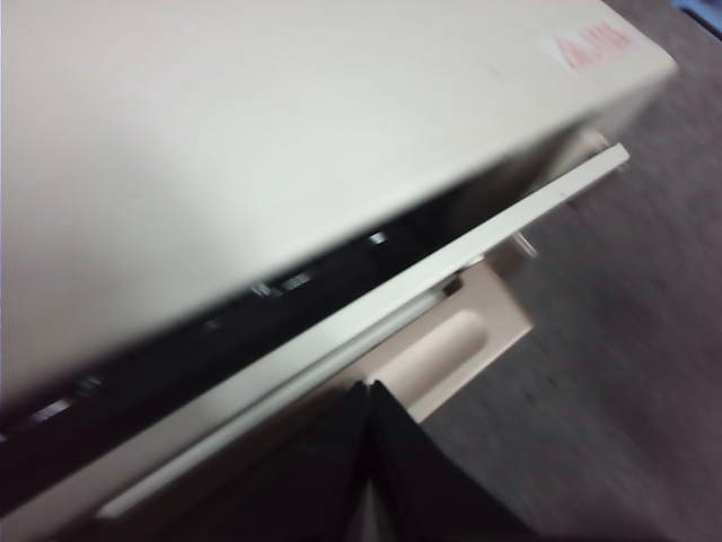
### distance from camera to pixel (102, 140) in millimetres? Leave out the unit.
127

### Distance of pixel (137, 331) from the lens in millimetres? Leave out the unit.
108

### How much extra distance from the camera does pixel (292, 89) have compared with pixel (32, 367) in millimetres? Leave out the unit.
54

